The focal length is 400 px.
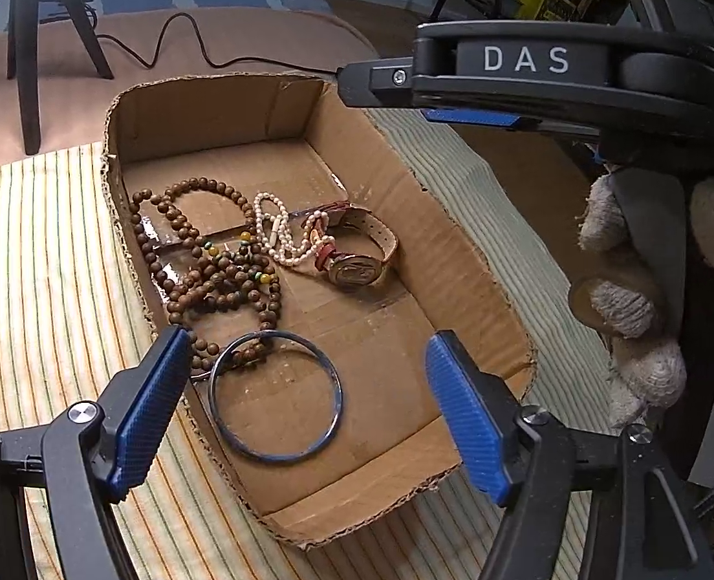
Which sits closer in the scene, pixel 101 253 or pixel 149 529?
pixel 149 529

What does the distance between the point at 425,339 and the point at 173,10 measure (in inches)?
18.97

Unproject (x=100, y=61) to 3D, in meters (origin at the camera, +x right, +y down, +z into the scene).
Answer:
(-0.230, -0.203, 0.261)

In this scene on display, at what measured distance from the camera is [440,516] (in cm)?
20.2

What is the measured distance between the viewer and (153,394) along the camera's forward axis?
0.277 ft

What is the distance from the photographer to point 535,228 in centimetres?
98.5

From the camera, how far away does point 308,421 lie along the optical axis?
19.9 centimetres

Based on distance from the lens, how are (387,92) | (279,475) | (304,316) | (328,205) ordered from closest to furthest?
(387,92)
(279,475)
(304,316)
(328,205)

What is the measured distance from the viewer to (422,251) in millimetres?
255

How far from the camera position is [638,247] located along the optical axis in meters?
0.10

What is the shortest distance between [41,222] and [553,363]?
389mm

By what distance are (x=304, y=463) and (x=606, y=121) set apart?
18.8 cm

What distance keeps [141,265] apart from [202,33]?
34.0 cm

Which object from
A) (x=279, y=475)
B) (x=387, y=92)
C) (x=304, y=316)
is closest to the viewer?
(x=387, y=92)

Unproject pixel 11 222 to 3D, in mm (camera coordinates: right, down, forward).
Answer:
(-216, -34, 179)

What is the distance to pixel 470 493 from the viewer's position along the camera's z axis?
0.22 meters

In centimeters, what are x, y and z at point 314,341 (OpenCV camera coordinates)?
(-2.3, 2.9, 22.3)

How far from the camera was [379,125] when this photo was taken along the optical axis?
0.36 metres

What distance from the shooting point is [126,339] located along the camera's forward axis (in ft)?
0.60

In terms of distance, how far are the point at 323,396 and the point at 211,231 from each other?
0.389ft

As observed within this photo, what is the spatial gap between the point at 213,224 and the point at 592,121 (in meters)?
0.21

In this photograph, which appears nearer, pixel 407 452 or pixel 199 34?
pixel 407 452
